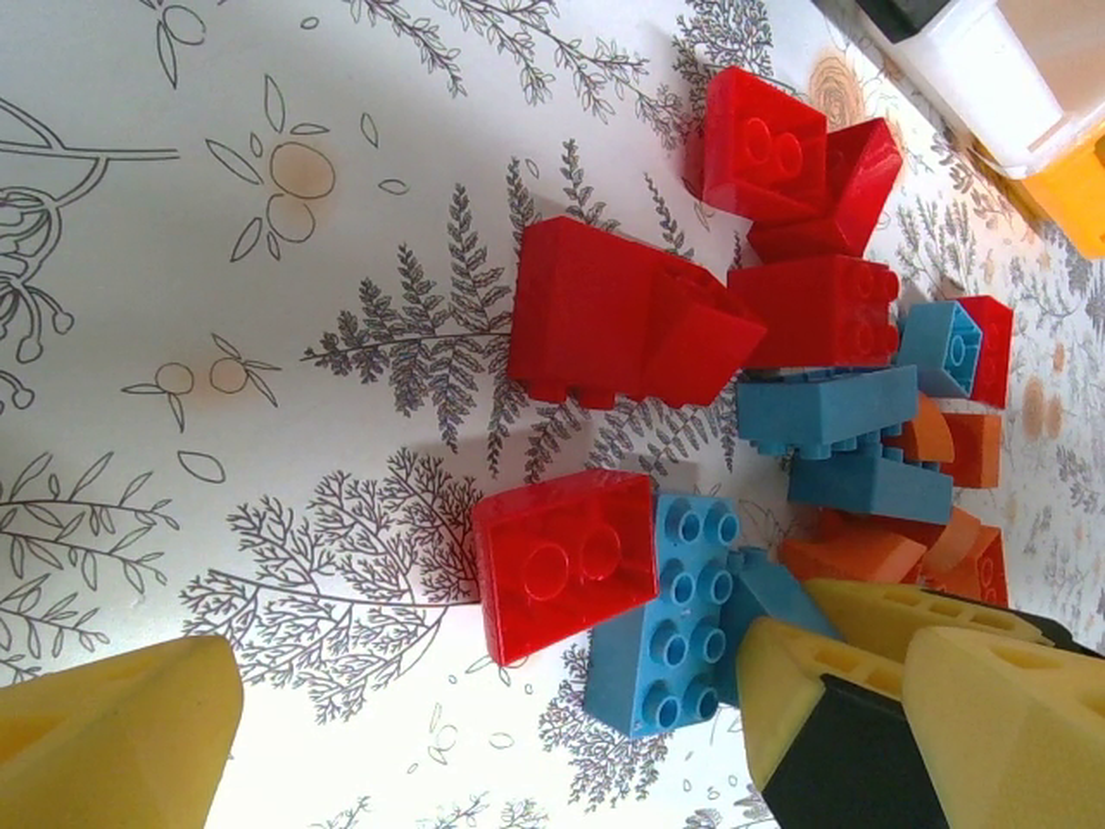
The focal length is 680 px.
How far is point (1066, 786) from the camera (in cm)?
6.5
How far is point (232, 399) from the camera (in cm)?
12.7
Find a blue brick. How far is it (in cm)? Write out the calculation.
Location: (658, 651)
Edge pixels: (646, 735), (676, 497)
Size in pixels = √((676 − 646)² + (735 − 497)²) = 240 px
Real size ≈ 6.2 cm
Depth = focal length × real size / size in pixels = 680 × 6.2 / 240 = 17.6 cm
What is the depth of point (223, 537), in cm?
12.7
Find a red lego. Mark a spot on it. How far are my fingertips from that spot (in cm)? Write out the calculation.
Where the fingertips would meet: at (571, 661), depth ≈ 9.4 cm
Red lego: at (565, 553), depth ≈ 15.2 cm
Forward = object depth − fingertip depth = 15.2 − 9.4 = 5.8 cm
Right of the fingertips ≈ 0.0 cm
Down from the fingertips ≈ -0.3 cm
Total distance = √(forward² + right² + down²) = √(5.8² + 0.0² + (-0.3)²) = 5.8 cm
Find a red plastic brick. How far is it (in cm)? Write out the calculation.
Location: (765, 139)
Edge pixels: (764, 82), (764, 220)
Size in pixels = 220 − 82 = 138 px
Real size ≈ 3.9 cm
Depth = focal length × real size / size in pixels = 680 × 3.9 / 138 = 19.2 cm
